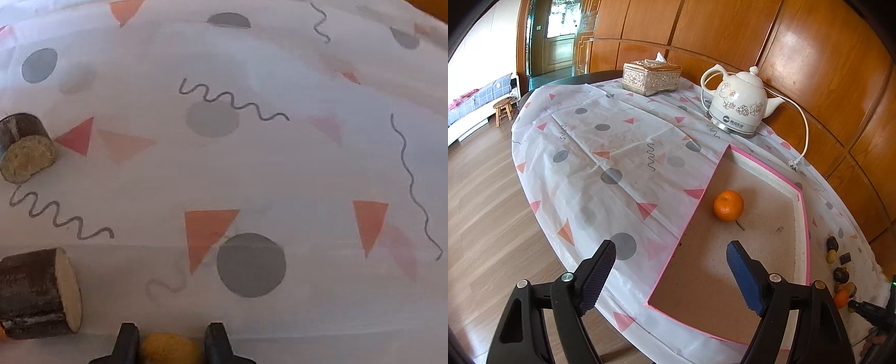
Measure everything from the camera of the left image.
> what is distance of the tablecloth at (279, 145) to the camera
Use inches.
Roughly 6.7 inches.
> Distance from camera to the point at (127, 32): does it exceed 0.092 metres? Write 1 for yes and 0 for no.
1
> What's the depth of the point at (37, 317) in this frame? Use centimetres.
Maybe 8.7 centimetres.
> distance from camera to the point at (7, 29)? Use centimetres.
It's 18.4 centimetres away.
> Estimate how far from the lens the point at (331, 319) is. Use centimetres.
It's about 12.1 centimetres away.
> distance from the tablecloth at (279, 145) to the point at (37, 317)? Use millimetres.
141 millimetres or so.
